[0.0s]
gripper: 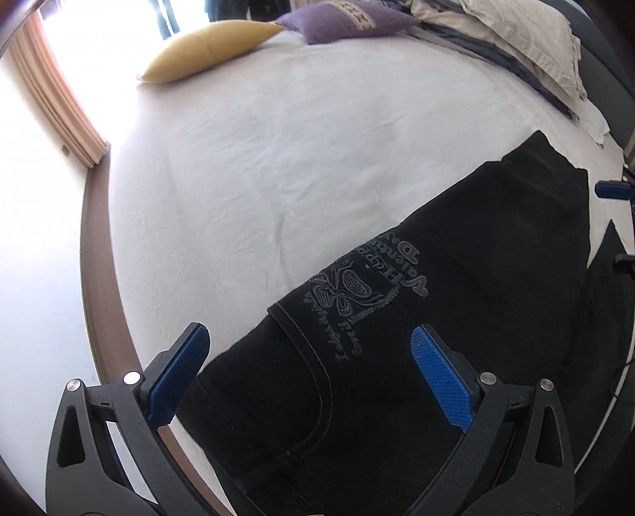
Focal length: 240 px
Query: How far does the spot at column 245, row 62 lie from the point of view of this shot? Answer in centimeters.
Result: 48 centimetres
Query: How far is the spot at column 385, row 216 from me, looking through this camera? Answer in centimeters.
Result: 24 centimetres
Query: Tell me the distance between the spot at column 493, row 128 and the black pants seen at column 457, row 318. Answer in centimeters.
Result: 40 centimetres
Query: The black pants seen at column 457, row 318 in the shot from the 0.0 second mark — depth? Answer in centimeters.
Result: 18 centimetres
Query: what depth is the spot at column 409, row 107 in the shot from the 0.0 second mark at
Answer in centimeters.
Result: 34 centimetres
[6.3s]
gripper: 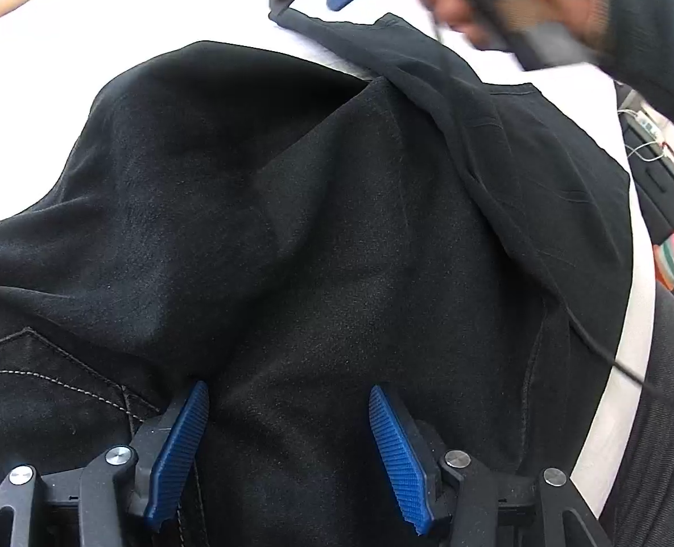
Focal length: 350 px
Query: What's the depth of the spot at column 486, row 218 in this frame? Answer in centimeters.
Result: 15 centimetres
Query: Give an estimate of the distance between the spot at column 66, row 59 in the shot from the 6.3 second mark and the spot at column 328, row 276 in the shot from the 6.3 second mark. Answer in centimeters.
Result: 32 centimetres
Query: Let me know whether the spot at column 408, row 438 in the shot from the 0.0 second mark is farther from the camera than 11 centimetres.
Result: yep
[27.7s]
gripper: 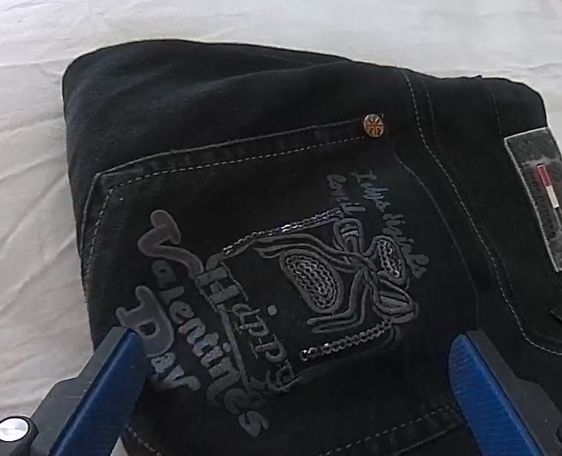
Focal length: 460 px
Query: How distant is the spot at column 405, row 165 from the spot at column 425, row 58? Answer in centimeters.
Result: 17 centimetres
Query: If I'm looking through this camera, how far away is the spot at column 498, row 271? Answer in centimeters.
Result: 19 centimetres
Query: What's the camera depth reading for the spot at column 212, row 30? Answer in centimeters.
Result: 28 centimetres
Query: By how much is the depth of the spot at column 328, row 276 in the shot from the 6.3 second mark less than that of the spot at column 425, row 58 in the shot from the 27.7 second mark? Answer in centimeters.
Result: 19 centimetres
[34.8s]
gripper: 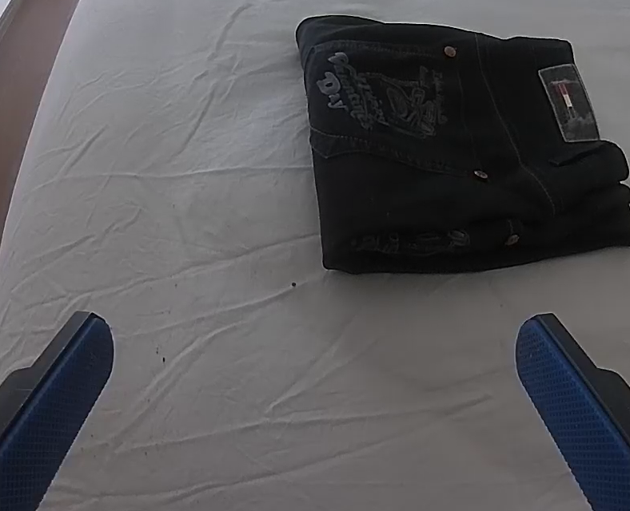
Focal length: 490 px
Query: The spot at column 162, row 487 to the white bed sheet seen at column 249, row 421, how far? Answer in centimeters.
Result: 6 centimetres
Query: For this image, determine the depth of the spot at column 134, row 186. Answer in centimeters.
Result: 33 centimetres
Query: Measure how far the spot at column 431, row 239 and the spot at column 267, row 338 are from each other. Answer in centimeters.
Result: 12 centimetres
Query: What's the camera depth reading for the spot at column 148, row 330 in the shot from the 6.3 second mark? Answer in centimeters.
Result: 10 centimetres
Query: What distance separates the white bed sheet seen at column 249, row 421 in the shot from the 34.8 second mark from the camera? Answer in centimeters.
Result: 26 centimetres
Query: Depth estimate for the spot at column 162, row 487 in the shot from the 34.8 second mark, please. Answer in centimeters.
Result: 23 centimetres
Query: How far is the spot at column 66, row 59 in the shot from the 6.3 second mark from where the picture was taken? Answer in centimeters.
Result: 21 centimetres
